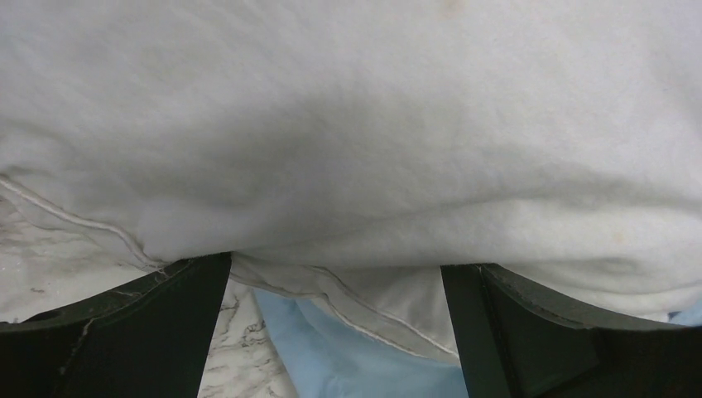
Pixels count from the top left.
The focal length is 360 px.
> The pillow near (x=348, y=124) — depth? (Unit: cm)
Its depth is about 10.2 centimetres.
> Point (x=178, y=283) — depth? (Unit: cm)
10.2 centimetres or so.
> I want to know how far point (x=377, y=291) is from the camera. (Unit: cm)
Depth: 14.4 centimetres.
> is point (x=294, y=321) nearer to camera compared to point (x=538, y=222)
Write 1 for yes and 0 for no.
0
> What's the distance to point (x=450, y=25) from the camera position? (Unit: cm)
It's about 10.1 centimetres away.
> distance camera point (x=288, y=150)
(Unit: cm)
Depth: 10.5 centimetres.
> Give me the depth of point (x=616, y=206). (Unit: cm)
Around 11.5 centimetres.
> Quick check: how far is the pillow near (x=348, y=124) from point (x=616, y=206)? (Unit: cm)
Around 9.1 centimetres.
